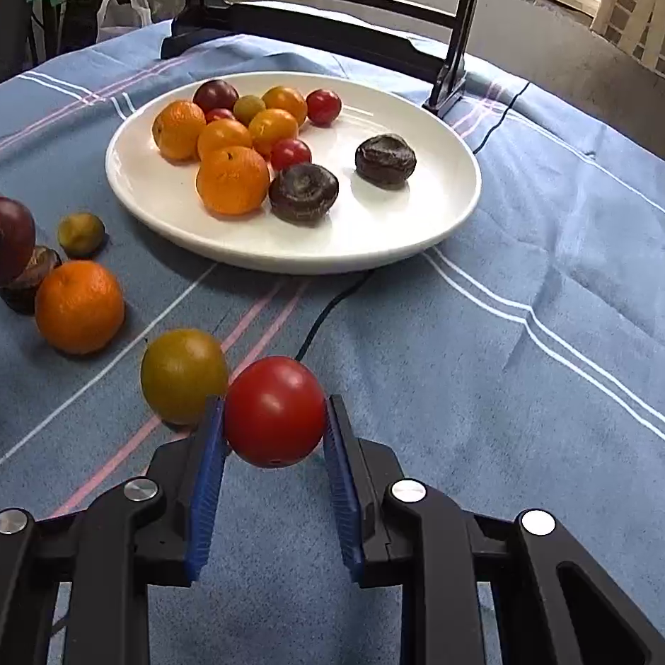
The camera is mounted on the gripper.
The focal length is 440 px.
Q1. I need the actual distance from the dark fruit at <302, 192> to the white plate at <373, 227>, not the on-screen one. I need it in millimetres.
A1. 49

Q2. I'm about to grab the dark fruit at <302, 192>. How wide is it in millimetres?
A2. 41

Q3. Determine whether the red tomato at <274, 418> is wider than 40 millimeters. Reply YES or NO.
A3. NO.

